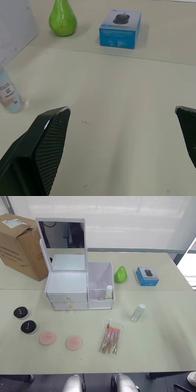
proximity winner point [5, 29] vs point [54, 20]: point [5, 29]
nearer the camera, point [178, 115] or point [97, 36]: point [178, 115]
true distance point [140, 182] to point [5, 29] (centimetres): 37
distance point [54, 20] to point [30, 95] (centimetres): 21
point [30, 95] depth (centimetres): 29
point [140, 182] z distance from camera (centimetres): 19
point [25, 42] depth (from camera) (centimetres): 41
